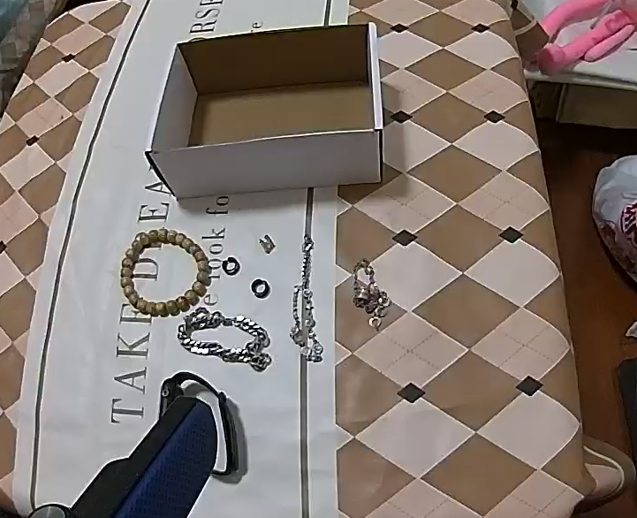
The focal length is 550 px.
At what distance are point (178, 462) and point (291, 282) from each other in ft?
1.05

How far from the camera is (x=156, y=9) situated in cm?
58.3

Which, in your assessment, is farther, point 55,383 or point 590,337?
point 590,337

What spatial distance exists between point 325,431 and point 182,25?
0.45 metres

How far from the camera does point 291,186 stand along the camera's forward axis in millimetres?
448

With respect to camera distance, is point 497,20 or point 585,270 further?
point 585,270

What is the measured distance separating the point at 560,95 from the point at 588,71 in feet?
0.24

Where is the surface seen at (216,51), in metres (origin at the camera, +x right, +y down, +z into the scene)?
(-0.098, -0.181, 0.459)

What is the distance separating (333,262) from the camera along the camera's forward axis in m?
0.42

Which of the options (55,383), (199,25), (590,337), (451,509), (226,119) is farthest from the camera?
(590,337)

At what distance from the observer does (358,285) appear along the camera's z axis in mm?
407

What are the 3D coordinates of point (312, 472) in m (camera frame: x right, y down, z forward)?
(-0.009, 0.146, 0.356)

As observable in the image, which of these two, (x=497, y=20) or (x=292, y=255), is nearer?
(x=292, y=255)

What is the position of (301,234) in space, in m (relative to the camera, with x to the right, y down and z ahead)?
(-0.013, -0.019, 0.433)

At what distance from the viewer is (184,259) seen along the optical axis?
1.433ft

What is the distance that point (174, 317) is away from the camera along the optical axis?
1.371ft

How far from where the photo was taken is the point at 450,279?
1.313 feet

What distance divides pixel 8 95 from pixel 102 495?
73.0 centimetres

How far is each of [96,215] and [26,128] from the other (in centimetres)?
17.0

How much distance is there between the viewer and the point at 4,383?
0.41m

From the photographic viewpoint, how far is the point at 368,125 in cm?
46.8

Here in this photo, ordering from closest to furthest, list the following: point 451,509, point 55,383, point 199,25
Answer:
point 451,509, point 55,383, point 199,25

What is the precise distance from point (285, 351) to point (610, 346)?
0.62m
